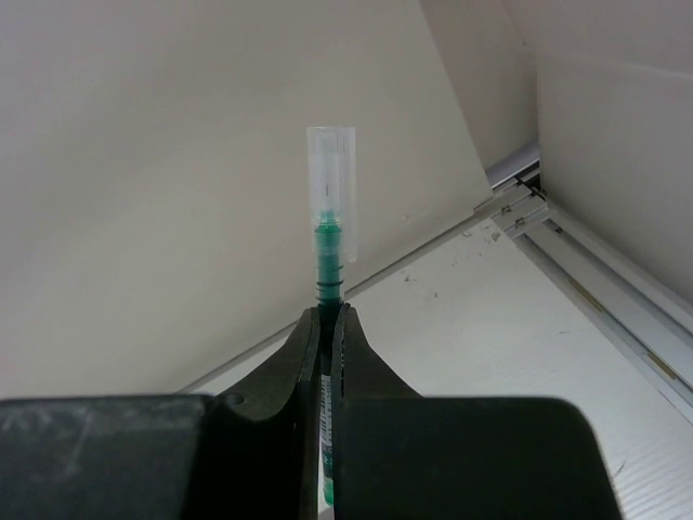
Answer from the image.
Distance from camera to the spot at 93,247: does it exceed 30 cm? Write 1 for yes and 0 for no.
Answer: 1
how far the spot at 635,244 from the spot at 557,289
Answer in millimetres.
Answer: Around 78 mm
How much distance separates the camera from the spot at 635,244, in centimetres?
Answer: Around 36.4 cm
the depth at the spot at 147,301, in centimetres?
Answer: Around 46.9 cm
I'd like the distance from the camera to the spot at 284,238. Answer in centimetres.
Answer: Around 46.1 cm
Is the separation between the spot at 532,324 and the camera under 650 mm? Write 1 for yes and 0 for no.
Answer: 1
